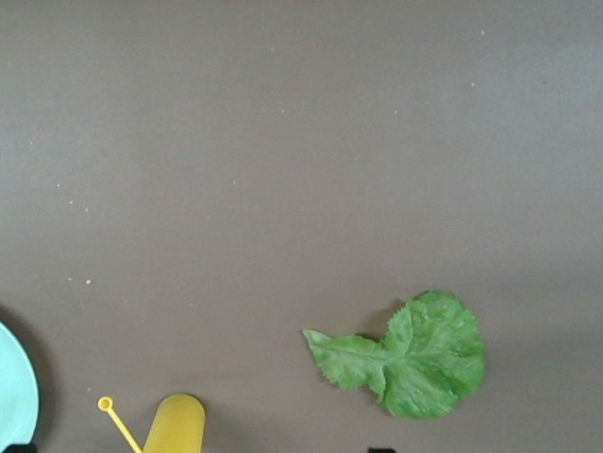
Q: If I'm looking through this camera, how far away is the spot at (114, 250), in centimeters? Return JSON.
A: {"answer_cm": 51.5}
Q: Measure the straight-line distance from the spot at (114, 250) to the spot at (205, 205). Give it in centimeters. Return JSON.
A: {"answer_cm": 9.7}
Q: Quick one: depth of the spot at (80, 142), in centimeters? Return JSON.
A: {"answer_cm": 50.6}
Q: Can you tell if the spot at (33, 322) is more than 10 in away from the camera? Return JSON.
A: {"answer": true}
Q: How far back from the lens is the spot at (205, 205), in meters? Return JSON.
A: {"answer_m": 0.518}
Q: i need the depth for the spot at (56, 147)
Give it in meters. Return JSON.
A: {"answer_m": 0.505}
